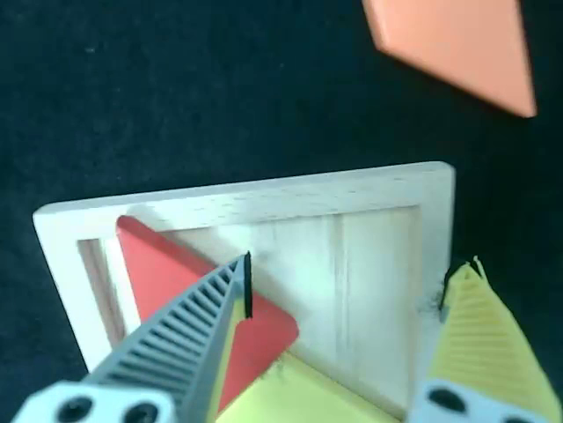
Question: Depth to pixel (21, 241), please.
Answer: It's roughly 12.5 cm from the lens.

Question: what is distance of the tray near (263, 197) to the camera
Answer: That's 12.2 cm.

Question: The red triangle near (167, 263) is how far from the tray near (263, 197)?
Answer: They're about 3.5 cm apart.

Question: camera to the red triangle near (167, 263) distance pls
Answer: I'd say 11.8 cm.

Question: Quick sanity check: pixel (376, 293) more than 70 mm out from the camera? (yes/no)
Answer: yes

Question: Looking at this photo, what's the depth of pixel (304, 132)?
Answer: 11.9 cm or so.

